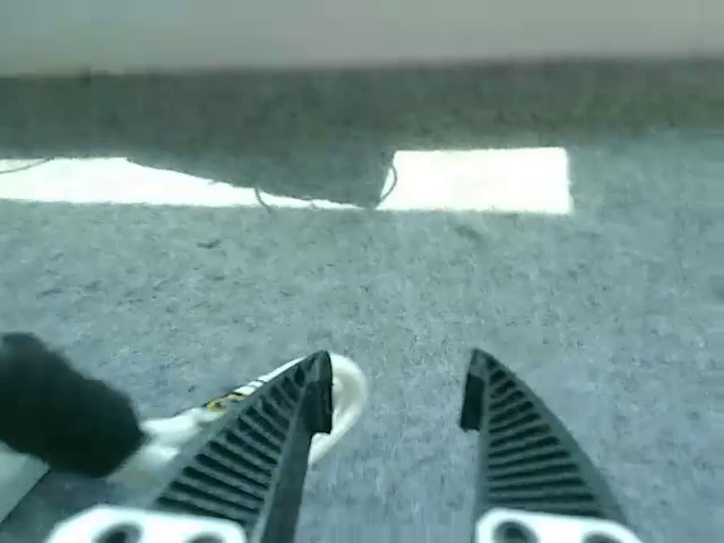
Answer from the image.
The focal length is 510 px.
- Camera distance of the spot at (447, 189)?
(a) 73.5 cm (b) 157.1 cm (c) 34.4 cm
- (c) 34.4 cm
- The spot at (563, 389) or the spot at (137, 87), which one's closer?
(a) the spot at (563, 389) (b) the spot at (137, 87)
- (a) the spot at (563, 389)
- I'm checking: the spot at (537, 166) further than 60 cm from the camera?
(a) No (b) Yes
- (a) No
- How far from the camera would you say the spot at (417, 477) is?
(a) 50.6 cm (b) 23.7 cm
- (b) 23.7 cm
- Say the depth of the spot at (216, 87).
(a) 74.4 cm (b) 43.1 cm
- (b) 43.1 cm
